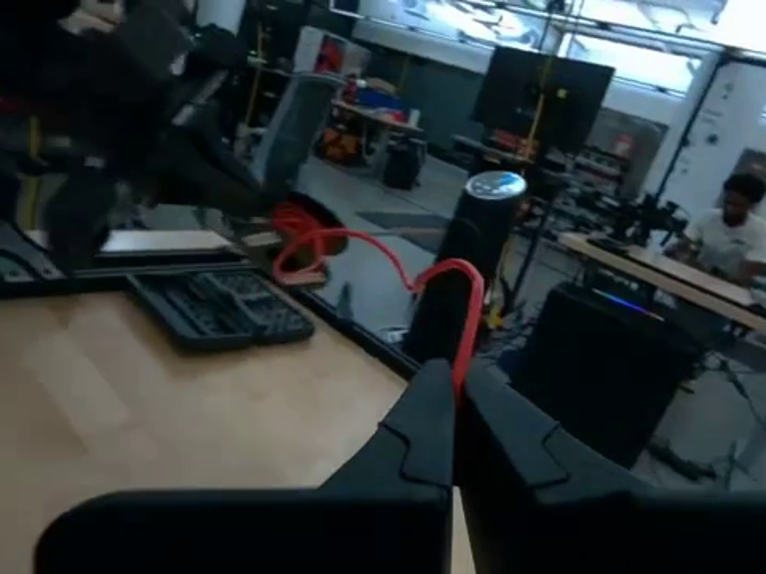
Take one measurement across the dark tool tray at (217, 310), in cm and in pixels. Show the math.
True size ≈ 17.5 cm
Edge pixels: (149, 314), (292, 307)
Size in the image = √((292 - 149)² + (314 - 307)²) = 143 px
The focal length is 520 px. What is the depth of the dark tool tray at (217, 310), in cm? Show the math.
Depth = focal length · true size / size in the image = 520 · 17.5 / 143 = 63.6 cm
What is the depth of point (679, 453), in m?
2.372
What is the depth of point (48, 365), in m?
0.459
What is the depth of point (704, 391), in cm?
312.9
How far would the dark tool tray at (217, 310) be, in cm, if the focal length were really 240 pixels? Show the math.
Depth = focal length · true size / size in the image = 240 · 17.5 / 143 = 29.4 cm
